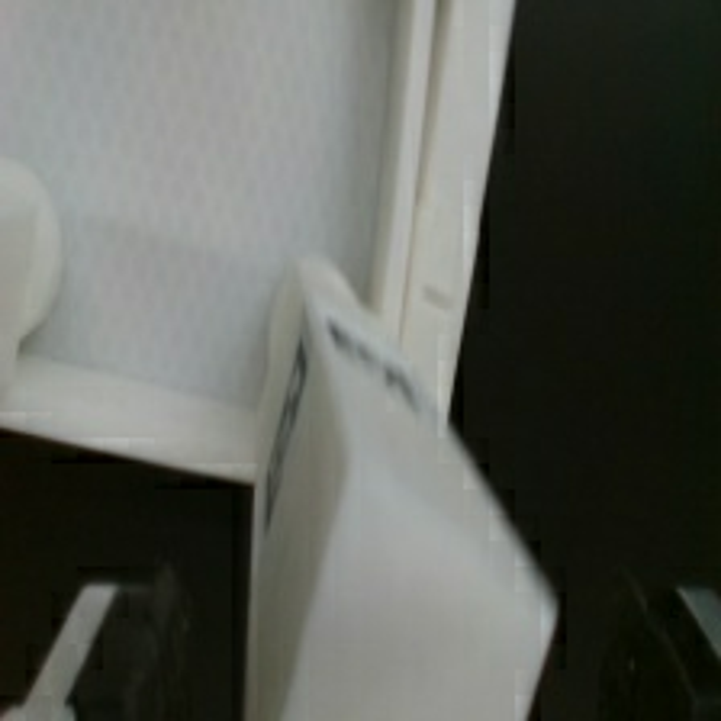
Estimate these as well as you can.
Question: How much distance separates the camera from the tabletop @ [194, 226]?
[a] 18 cm
[b] 8 cm
Answer: a

Question: what is distance of the surface at [336, 587] to the camera
[a] 6 cm
[b] 10 cm
Answer: a

Question: What's the distance from my viewpoint to the surface at [584, 300]?
[a] 10 cm
[b] 22 cm
[c] 5 cm
Answer: b

Question: what is distance of the surface at [426, 75] to the camera
[a] 16 cm
[b] 28 cm
Answer: a

Question: From where this photo was taken, how far away is the surface at [94, 140]?
[a] 4 cm
[b] 8 cm
[c] 17 cm
Answer: c

